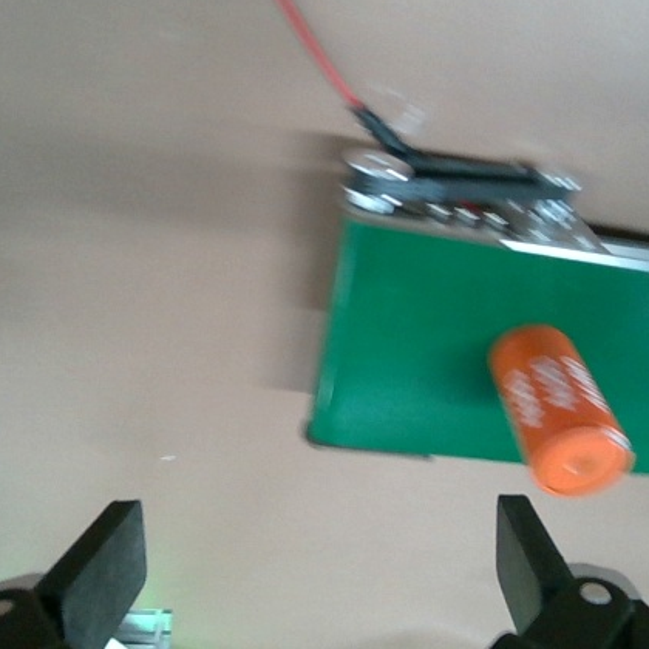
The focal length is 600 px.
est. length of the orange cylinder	8.7 cm.
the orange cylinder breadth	4.5 cm.
